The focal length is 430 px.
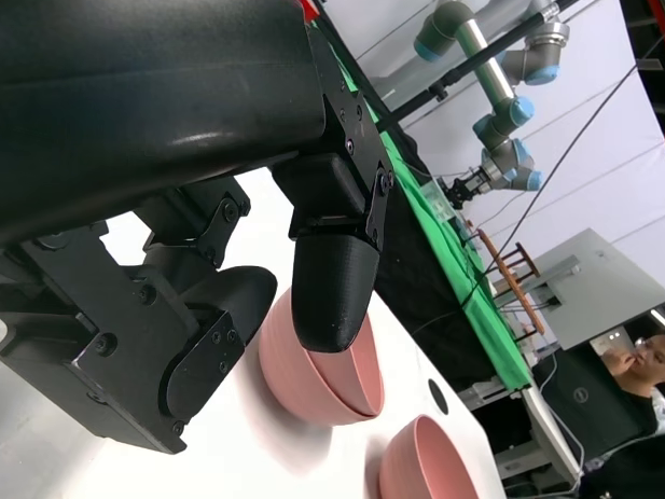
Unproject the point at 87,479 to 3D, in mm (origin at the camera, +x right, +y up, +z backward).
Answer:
(-102, -96, -177)

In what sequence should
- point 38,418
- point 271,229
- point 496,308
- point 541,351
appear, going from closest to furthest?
point 38,418 → point 271,229 → point 496,308 → point 541,351

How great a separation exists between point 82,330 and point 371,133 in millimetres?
93

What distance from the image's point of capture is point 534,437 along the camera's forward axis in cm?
132.4

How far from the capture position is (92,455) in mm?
183

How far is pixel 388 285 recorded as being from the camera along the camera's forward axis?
1.05 meters

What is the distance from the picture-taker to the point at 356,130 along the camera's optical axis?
120 millimetres

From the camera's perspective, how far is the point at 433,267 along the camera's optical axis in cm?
103.2

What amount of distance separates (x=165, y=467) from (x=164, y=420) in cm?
14.4

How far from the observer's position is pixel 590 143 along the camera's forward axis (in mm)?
2116

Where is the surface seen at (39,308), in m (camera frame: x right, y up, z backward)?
(-0.054, -0.011, -0.079)

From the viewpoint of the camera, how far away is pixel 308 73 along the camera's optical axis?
0.09 meters

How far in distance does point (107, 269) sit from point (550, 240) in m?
2.54

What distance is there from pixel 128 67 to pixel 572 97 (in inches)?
97.20

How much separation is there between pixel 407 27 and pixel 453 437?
80.51 inches

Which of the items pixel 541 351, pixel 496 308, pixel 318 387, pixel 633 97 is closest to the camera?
pixel 318 387

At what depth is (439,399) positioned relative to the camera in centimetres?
66.1

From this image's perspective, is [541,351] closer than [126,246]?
No

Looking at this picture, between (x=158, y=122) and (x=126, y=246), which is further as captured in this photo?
(x=126, y=246)

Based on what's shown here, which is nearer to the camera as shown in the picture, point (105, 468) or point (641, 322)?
point (105, 468)

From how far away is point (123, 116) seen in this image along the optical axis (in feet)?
0.20

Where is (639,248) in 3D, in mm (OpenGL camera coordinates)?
(1653, 6, -2274)

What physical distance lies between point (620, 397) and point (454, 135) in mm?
1321
